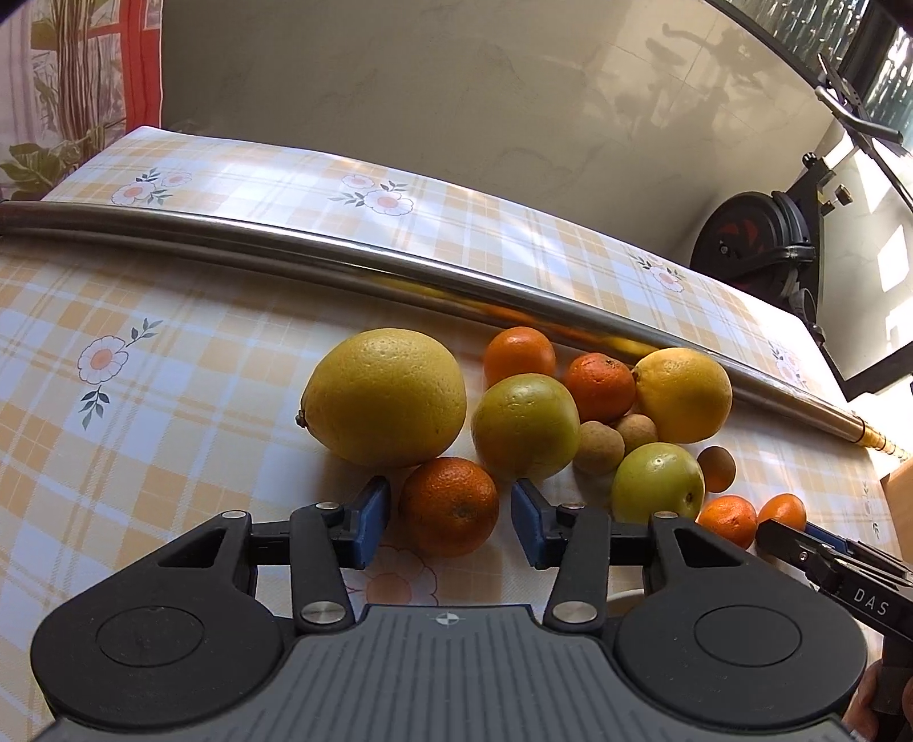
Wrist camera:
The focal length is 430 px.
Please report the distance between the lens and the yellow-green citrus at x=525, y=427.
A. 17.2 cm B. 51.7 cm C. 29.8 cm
A. 17.2 cm
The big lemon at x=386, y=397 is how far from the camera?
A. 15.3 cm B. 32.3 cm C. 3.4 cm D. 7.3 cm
A. 15.3 cm
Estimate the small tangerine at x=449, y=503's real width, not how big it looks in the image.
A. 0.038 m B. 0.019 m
A. 0.038 m
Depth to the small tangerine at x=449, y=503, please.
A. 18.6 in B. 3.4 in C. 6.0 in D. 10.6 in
C. 6.0 in
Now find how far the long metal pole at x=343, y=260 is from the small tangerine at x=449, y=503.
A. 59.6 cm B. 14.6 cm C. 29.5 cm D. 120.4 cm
B. 14.6 cm
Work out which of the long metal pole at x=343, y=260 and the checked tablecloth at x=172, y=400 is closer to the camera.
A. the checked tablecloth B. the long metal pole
A. the checked tablecloth
